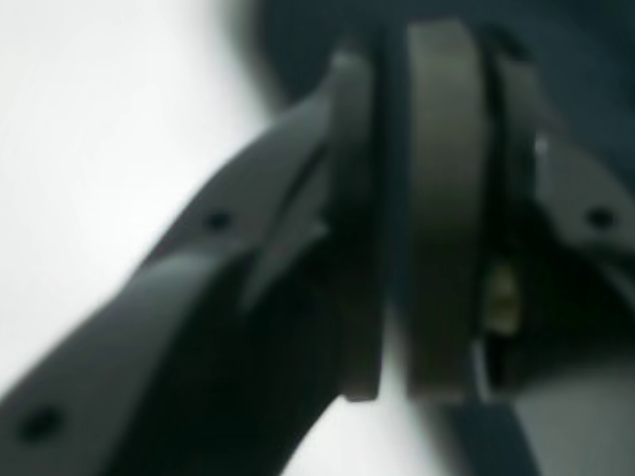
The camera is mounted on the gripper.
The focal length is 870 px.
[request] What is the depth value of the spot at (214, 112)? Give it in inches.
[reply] 7.6 in
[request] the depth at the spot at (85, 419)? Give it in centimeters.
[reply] 6.6 cm
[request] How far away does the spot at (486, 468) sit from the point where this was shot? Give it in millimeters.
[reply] 194 mm
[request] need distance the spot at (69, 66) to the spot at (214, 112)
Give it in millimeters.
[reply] 32 mm
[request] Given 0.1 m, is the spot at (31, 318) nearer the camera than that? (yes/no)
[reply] no
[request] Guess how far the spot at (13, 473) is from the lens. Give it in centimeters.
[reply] 6.2 cm
